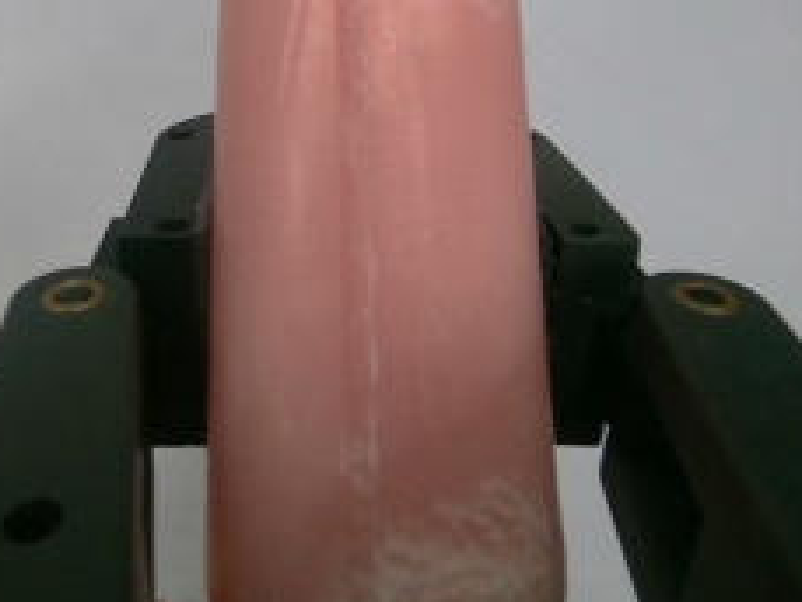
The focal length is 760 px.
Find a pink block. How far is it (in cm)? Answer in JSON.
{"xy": [383, 446], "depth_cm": 6.9}
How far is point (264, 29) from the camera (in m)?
0.081
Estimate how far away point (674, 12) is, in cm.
23.2
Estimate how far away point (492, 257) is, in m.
0.074
